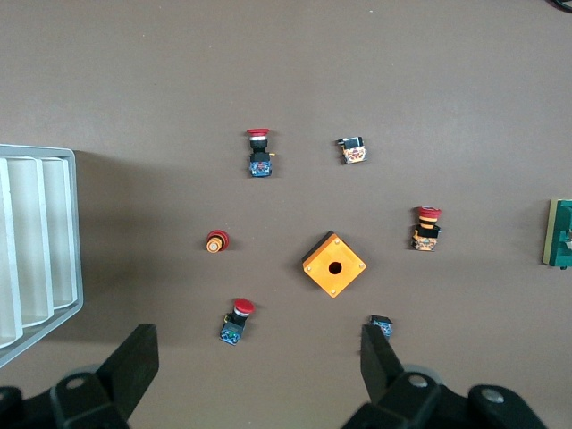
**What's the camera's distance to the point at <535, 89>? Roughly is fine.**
23 in

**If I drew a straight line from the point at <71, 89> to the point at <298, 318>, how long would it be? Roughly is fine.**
22 in

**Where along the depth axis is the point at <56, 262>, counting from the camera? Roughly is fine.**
22 in

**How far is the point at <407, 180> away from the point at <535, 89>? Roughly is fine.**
11 in

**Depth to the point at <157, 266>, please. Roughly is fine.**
25 in

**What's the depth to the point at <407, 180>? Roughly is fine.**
24 in

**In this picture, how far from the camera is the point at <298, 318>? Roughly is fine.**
26 in

